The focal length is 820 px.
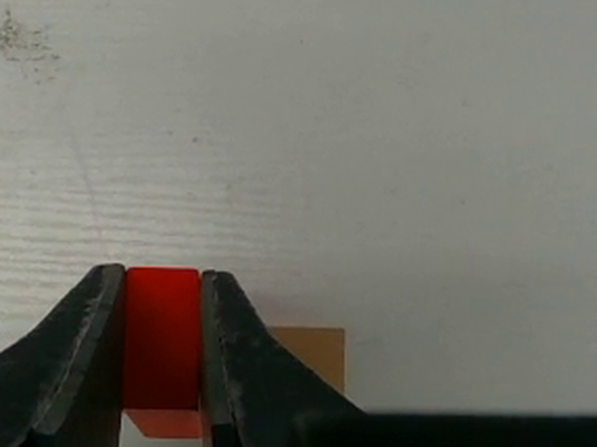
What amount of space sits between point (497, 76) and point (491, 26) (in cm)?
1.5

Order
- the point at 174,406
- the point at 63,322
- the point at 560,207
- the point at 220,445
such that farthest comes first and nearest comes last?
the point at 560,207 > the point at 174,406 > the point at 63,322 > the point at 220,445

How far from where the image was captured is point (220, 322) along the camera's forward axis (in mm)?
113

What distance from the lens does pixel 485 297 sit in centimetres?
23.2

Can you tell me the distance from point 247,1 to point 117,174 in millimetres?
61

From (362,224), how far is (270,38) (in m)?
0.06

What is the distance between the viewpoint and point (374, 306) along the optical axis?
8.90 inches

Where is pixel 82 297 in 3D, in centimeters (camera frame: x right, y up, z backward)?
(-3.3, -1.1, -12.3)

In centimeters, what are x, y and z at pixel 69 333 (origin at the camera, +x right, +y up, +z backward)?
(-3.0, -1.5, -10.6)

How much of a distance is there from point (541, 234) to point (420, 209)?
0.04 meters

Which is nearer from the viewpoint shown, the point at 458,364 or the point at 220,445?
the point at 220,445

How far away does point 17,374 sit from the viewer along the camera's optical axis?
0.09m

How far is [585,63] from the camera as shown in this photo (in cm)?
24.4

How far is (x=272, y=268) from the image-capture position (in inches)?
8.75

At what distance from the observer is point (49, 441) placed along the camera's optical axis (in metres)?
0.07

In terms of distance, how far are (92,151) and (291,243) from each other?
0.195ft

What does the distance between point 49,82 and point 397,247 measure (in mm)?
106

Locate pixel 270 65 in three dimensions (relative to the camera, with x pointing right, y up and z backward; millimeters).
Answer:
(-8, 44, -228)

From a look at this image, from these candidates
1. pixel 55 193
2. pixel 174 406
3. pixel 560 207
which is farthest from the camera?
pixel 560 207

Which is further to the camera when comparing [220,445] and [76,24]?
[76,24]

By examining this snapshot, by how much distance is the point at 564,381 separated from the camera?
23.3 centimetres

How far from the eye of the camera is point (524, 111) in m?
0.24

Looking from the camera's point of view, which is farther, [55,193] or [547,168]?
[547,168]
